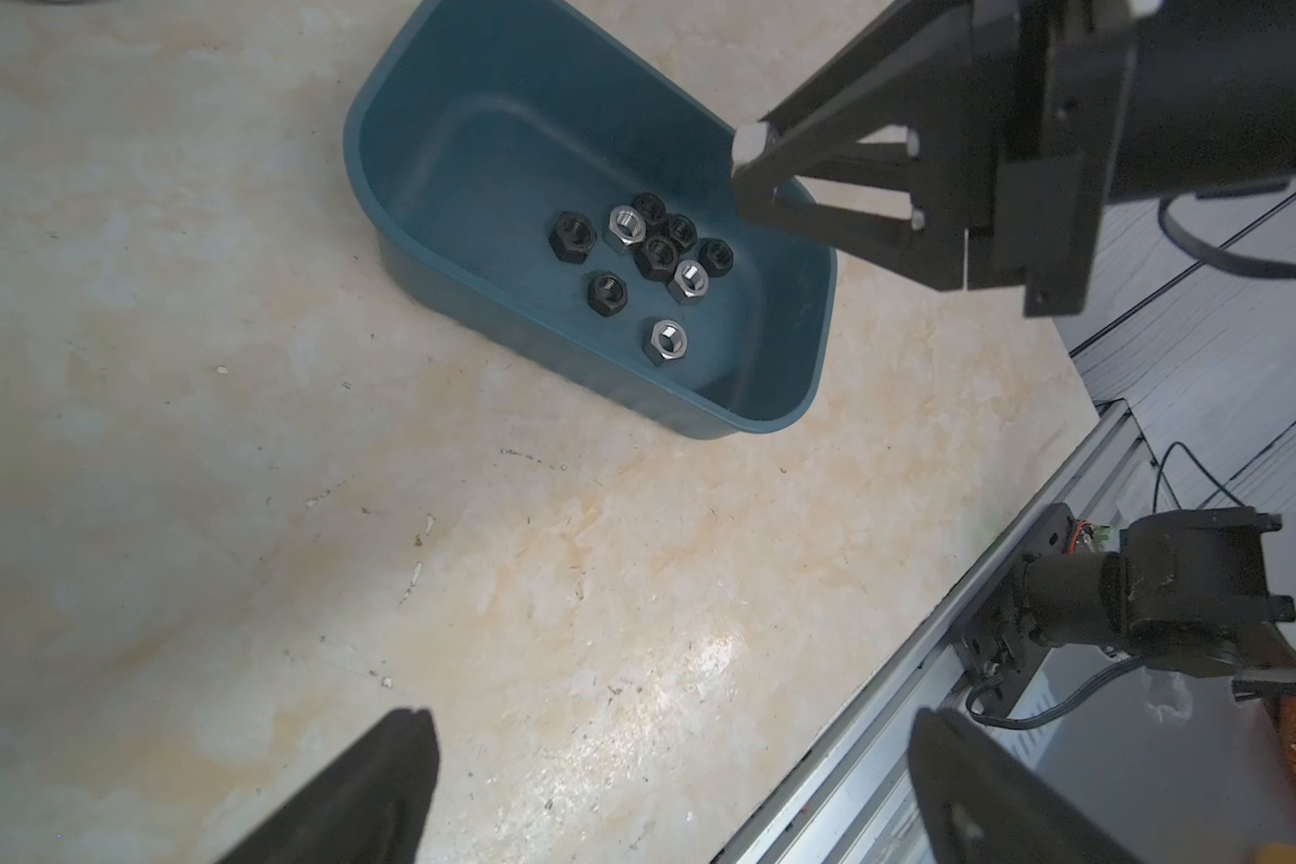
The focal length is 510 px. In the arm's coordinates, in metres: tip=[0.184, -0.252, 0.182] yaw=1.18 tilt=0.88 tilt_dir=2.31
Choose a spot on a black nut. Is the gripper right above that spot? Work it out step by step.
Black nut: at (571, 238)
Spot straight below the gripper: (490, 652)
Offset right in the picture ~ 0.022 m
Offset up in the picture ~ 0.206 m
Picture right, in the arm's axes = (cos(yaw), sin(yaw)) = (cos(1.18), sin(1.18)) = (0.381, 0.925)
Picture up, in the arm's axes = (-sin(yaw), cos(yaw)) = (-0.925, 0.381)
Move = offset right * picture right + offset up * picture up = 0.022 * (0.381, 0.925) + 0.206 * (-0.925, 0.381) = (-0.182, 0.099) m
Goal = tip + move = (0.184, -0.252) + (-0.182, 0.099) = (0.002, -0.153) m
Length of the move = sqrt((-0.182)**2 + 0.099**2) = 0.207 m
Lined up (within 0.02 m)? 0.207 >= 0.02, so no
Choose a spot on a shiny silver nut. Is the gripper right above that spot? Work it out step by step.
Shiny silver nut: at (627, 228)
Spot straight below the gripper: (490, 652)
Offset right in the picture ~ 0.061 m
Offset up in the picture ~ 0.231 m
Picture right, in the arm's axes = (cos(yaw), sin(yaw)) = (cos(1.18), sin(1.18)) = (0.381, 0.925)
Picture up, in the arm's axes = (-sin(yaw), cos(yaw)) = (-0.925, 0.381)
Move = offset right * picture right + offset up * picture up = 0.061 * (0.381, 0.925) + 0.231 * (-0.925, 0.381) = (-0.190, 0.144) m
Goal = tip + move = (0.184, -0.252) + (-0.190, 0.144) = (-0.006, -0.108) m
Length of the move = sqrt((-0.190)**2 + 0.144**2) = 0.238 m
Lined up (within 0.02 m)? 0.238 >= 0.02, so no
